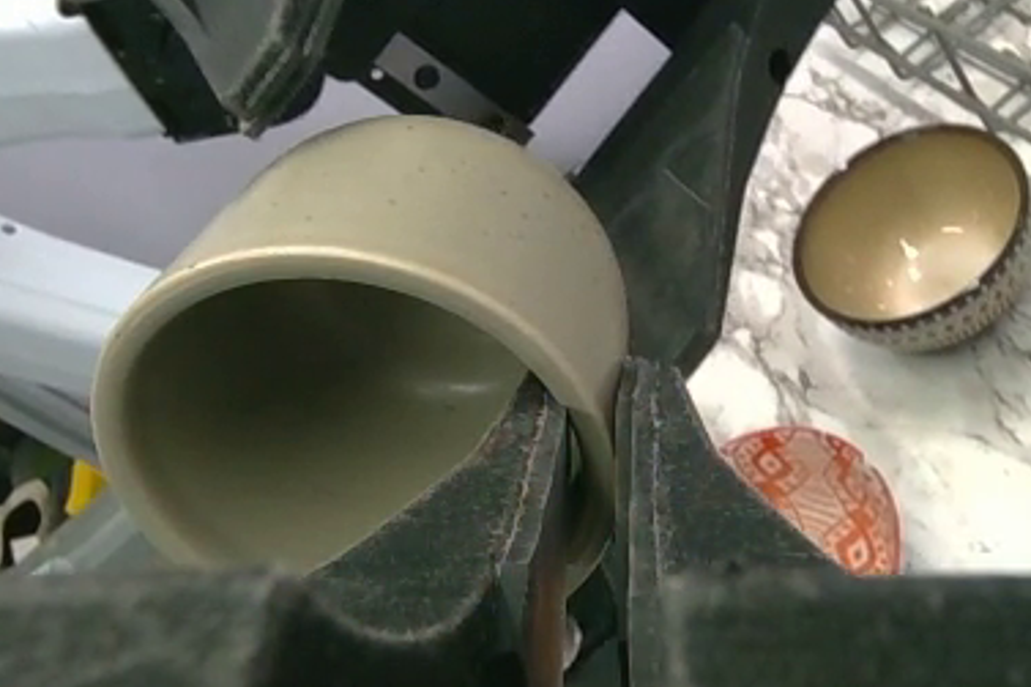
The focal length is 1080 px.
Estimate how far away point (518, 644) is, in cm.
7.7
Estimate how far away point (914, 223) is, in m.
0.528
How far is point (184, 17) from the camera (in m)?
0.164
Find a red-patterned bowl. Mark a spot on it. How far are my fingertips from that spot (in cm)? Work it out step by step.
Where the fingertips would meet: at (614, 395), depth ≈ 14.9 cm
Red-patterned bowl: at (813, 499), depth ≈ 46.5 cm
Forward = object depth − fingertip depth = 46.5 − 14.9 = 31.6 cm
Right of the fingertips ≈ 7.4 cm
Down from the fingertips ≈ 8.7 cm
Distance = √(forward² + right² + down²) = √(31.6² + 7.4² + 8.7²) = 33.6 cm
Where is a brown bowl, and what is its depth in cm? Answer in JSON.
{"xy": [917, 239], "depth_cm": 53.0}
